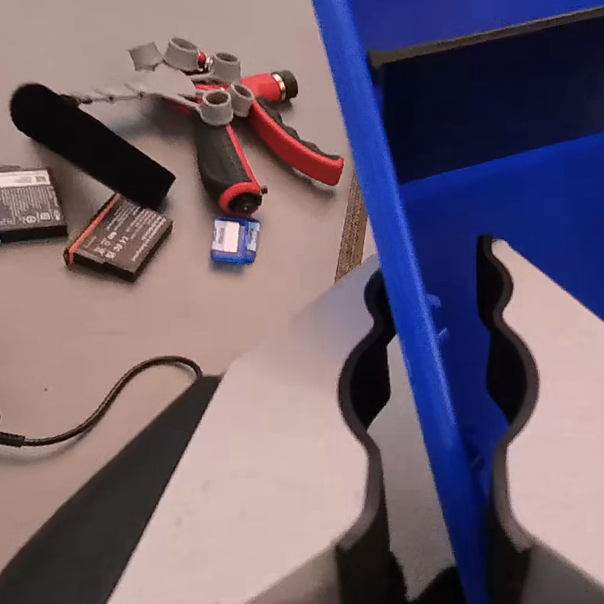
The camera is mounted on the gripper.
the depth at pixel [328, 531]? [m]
0.071 m.
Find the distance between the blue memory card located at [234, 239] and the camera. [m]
0.434 m.
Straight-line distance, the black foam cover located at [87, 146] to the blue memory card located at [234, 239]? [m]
0.098 m.
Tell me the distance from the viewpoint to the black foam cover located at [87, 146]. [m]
0.397 m.
